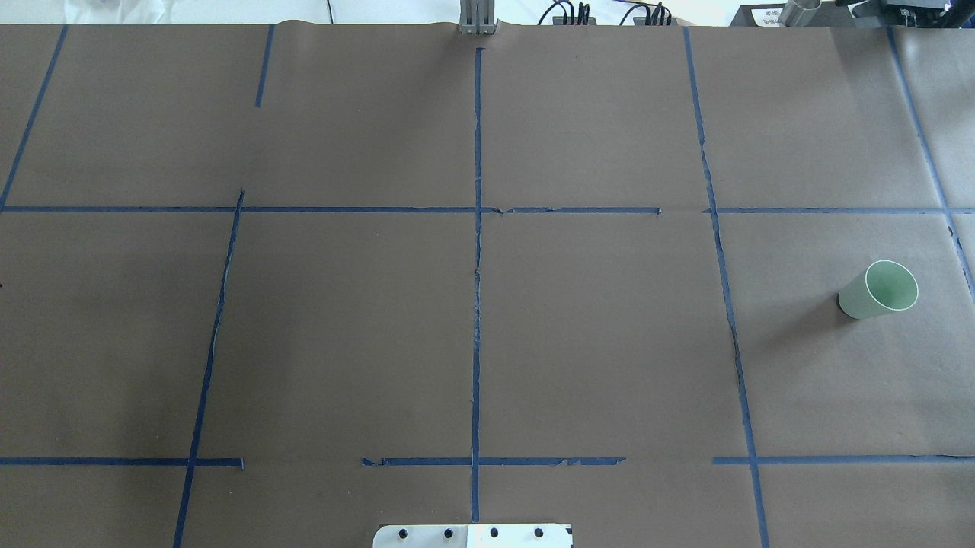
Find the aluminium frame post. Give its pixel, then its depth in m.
(477, 17), 0.994 m
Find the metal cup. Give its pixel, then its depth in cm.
(797, 13), 107.5 cm
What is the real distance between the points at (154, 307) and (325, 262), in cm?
27.0
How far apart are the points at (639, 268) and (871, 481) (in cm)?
44.0
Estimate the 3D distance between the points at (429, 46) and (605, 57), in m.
0.341
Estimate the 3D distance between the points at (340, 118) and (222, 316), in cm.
40.3
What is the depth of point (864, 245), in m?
0.877
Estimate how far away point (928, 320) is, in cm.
83.3
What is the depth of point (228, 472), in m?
0.745
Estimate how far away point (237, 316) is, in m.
0.826
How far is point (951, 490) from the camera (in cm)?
74.9
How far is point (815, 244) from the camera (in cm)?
87.8
